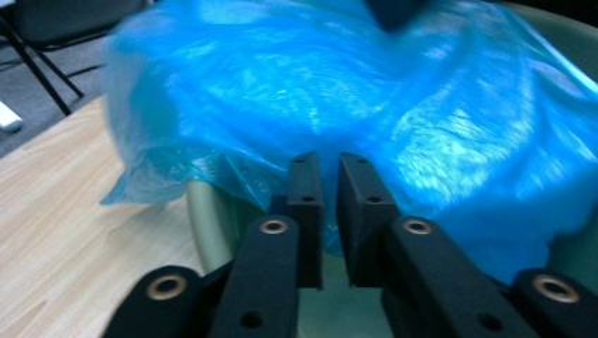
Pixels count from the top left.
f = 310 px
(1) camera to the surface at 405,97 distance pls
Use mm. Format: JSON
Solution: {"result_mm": 136}
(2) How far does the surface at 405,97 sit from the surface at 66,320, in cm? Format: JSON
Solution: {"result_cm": 31.4}
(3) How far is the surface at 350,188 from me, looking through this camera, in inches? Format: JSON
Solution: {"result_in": 3.3}
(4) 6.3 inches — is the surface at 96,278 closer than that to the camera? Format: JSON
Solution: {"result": false}
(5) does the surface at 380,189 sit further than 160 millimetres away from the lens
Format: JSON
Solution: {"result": false}
